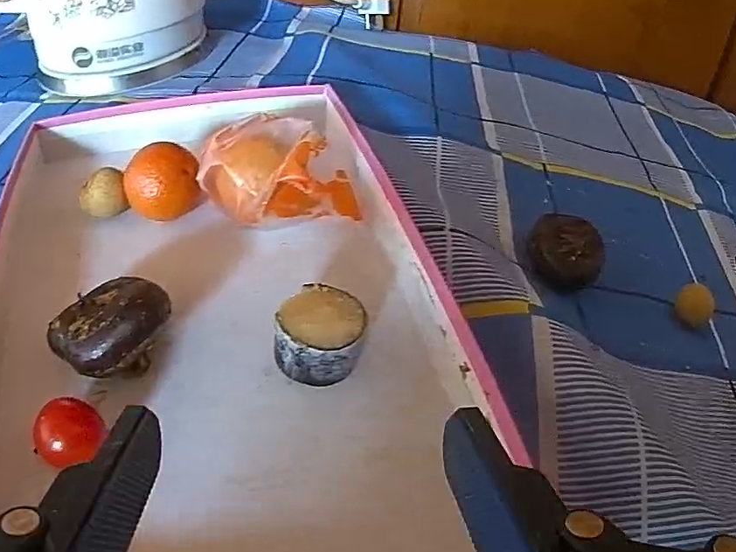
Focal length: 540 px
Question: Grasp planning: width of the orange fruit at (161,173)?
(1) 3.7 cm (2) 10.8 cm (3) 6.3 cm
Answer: (1)

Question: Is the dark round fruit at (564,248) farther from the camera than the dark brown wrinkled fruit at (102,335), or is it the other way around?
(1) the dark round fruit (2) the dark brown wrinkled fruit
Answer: (1)

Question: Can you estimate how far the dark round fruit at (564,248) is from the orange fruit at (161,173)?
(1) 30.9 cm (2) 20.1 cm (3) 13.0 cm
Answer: (2)

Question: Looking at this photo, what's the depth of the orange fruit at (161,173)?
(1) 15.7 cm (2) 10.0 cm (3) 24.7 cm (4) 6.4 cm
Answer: (3)

